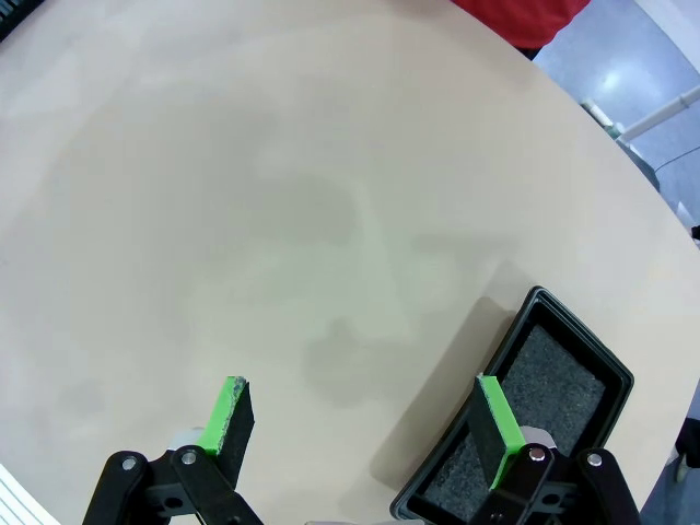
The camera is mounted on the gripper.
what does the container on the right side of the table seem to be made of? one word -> plastic
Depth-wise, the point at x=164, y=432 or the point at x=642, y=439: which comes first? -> The point at x=164, y=432, it seems.
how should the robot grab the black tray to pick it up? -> pinch one of its side walls by the rim
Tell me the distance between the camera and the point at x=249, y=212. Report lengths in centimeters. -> I'd say 26.7 centimetres.
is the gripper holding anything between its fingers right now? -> no, it's empty
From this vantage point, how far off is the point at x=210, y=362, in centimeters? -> Its depth is about 24.8 centimetres.
